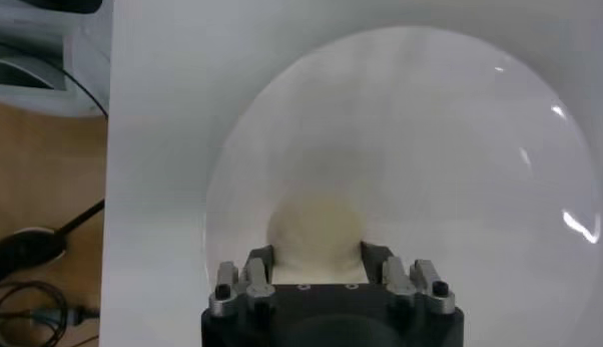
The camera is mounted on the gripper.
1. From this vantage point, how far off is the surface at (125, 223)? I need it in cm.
26.4
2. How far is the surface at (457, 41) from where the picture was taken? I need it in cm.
24.3
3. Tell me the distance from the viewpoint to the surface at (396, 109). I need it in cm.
25.6
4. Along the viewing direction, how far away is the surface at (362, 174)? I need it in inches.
10.4
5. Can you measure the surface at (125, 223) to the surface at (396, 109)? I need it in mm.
232
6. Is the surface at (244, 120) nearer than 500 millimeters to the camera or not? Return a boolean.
True
